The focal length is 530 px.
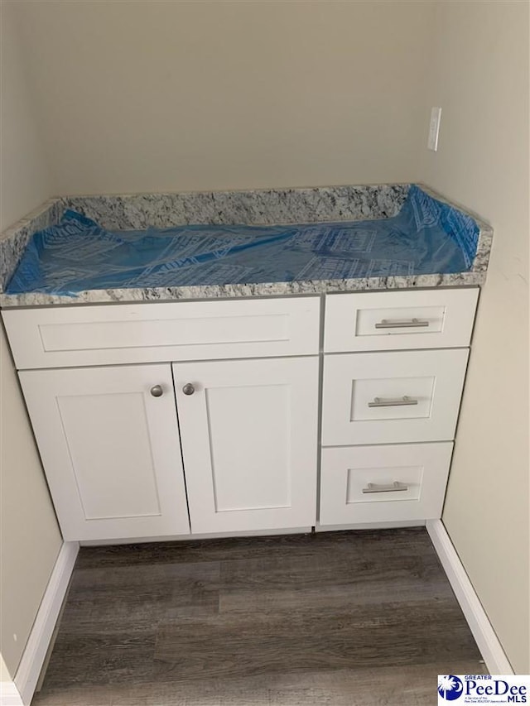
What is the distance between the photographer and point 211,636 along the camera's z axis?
55.9 inches

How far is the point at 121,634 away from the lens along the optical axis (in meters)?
1.43

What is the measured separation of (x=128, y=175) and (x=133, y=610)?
1.33 m

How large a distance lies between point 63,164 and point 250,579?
1.43 metres

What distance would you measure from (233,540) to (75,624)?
1.68 ft

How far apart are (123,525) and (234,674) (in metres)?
0.53

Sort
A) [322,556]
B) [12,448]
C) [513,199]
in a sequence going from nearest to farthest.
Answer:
[513,199], [12,448], [322,556]

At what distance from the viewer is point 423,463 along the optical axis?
5.08ft

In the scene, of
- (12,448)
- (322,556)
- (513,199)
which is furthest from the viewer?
(322,556)

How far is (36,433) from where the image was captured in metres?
1.43

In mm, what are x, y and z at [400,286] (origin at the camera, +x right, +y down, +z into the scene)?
(333, -163, 1300)

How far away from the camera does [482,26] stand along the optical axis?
48.9 inches

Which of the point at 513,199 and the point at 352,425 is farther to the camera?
the point at 352,425

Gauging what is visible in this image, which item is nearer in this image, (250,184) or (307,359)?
(307,359)

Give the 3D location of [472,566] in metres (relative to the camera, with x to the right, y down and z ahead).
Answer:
(0.56, 0.58, 1.42)

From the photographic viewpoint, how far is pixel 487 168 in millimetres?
1245

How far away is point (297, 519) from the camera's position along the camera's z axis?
5.35ft

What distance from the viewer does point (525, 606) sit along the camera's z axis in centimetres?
114

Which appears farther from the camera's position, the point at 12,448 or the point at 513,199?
the point at 12,448

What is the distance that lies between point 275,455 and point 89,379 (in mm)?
558

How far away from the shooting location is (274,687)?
130 cm

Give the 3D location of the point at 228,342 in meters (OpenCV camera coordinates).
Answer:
(-0.09, -0.03, 1.36)

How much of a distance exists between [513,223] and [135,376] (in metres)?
0.96
